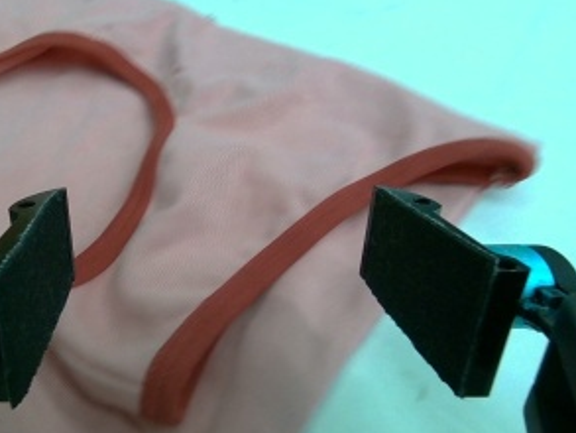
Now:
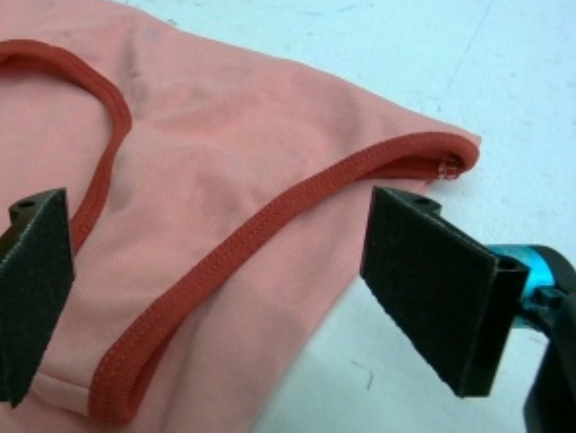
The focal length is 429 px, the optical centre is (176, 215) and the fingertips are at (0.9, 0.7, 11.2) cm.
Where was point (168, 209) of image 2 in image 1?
[214, 208]
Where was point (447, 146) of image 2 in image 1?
[501, 153]
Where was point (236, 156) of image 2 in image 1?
[283, 156]
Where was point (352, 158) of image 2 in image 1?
[402, 162]
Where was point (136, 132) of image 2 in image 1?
[180, 129]
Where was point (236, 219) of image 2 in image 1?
[284, 220]
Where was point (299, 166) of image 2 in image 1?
[347, 168]
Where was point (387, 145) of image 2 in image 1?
[438, 150]
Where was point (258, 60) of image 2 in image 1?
[303, 58]
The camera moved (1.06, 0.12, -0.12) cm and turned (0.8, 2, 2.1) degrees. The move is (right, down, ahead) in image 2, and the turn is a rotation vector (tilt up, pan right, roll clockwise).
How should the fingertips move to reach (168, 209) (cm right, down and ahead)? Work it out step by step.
Match in image 1: (214, 208)
Lens distortion: small
Without the rotation = (214, 208) rotated by (-0.8, -2, -2.1) degrees = (199, 213)
Parallax in x = 199 - 168 = 31 px
Pixels from centre = 199 - 176 = 23 px
Depth = (focal length · move right - pixels from centre · move ahead) / parallax = (429 · 1.06 - 23 · (-0.12)) / 31 = (454.74 - (-2.76)) / 31 = 457.5 / 31 = 14.8 cm
Right of the camera = (x - centre x) · depth / focal length = (168 - 176) · 14.8 / 429 = -0.3 cm
Down from the camera = (y - centre y) · depth / focal length = (209 - 215) · 14.8 / 429 = -0.2 cm
Offset = (right, down, depth) - fingertips = (-0.3, -0.2, 14.8) - (0.9, 0.7, 11.2) = (-1.2, -0.9, 3.6) cm
Is that point where the fingertips would close? no
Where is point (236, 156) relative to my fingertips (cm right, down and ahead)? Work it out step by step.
Match in image 1: (283, 156)
Lens distortion: small
Without the rotation = (283, 156) rotated by (-0.8, -2, -2.1) degrees = (265, 159)
Parallax in x = 265 - 236 = 29 px
Pixels from centre = 265 - 176 = 89 px
Depth = (focal length · move right - pixels from centre · move ahead) / parallax = (429 · 1.06 - 89 · (-0.12)) / 29 = (454.74 - (-10.68)) / 29 = 465.42 / 29 = 16.0 cm
Right of the camera = (x - centre x) · depth / focal length = (236 - 176) · 16.0 / 429 = 2.2 cm
Down from the camera = (y - centre y) · depth / focal length = (156 - 215) · 16.0 / 429 = -2.2 cm
Offset = (right, down, depth) - fingertips = (2.2, -2.2, 16.0) - (0.9, 0.7, 11.2) = (1.3, -2.9, 4.8) cm
Is that point where the fingertips would close? no
